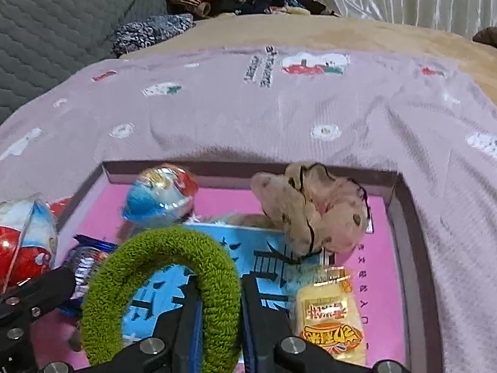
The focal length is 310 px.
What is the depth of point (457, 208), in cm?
23.9
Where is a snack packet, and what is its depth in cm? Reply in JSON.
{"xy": [329, 320], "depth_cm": 16.4}
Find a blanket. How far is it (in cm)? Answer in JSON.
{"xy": [457, 164], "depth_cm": 28.1}
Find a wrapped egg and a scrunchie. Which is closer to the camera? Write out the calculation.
Wrapped egg: at (161, 194), depth ≈ 24.9 cm
Scrunchie: at (319, 205), depth ≈ 21.0 cm
Depths: 21.0 < 24.9
Closer to the camera: scrunchie
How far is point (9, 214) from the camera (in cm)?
14.1
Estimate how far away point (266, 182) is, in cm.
21.8
